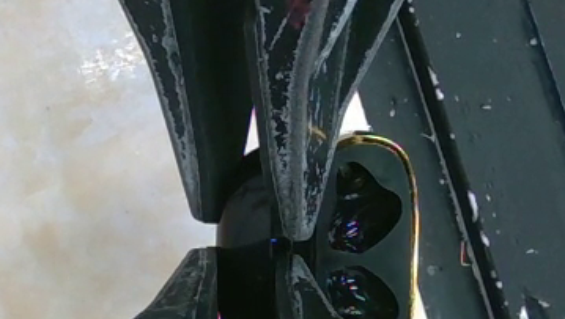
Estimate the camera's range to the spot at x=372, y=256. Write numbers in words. Fifteen centimetres
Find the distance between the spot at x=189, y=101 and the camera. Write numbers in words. Twelve centimetres
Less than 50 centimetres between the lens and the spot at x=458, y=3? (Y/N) Y
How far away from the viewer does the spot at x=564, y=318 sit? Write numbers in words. Thirty-five centimetres
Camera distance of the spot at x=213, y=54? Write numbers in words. Thirteen centimetres
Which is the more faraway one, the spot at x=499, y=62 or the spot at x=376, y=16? The spot at x=499, y=62
